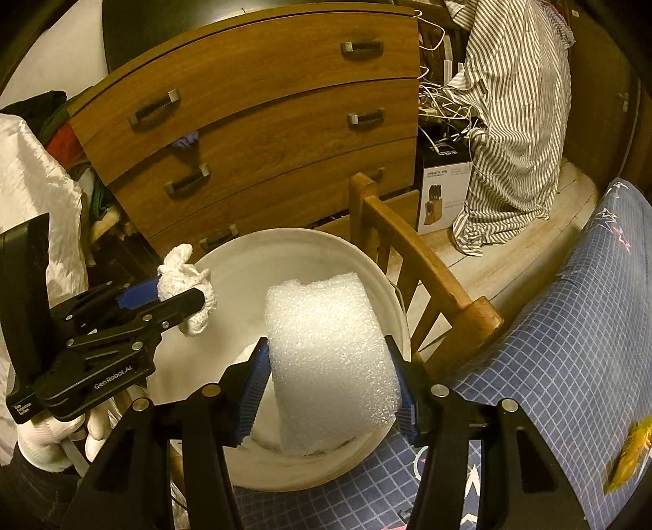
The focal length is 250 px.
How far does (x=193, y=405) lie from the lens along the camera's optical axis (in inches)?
2.58

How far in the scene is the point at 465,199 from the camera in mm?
791

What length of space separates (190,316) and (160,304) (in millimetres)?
25

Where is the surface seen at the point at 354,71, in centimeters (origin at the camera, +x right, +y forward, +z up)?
(6.2, 38.9, 43.5)

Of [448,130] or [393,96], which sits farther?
[448,130]

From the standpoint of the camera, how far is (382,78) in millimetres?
420

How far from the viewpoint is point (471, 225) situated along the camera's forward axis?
33.20 inches

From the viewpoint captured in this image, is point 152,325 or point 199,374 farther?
point 199,374

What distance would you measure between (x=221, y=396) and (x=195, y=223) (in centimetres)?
53.7

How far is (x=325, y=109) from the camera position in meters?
0.44

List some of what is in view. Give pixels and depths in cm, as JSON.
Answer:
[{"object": "white bucket", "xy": [285, 261], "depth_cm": 27.6}, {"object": "wooden chair", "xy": [408, 249], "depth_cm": 24.6}]

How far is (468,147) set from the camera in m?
0.63

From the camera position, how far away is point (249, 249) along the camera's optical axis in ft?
0.85

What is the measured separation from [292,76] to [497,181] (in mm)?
786

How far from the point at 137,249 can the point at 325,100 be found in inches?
22.83

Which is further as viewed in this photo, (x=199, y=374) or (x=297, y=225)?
(x=297, y=225)

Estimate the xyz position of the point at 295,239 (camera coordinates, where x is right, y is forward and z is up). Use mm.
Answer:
(-31, 256, 42)

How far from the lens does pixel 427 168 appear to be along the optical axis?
663 mm
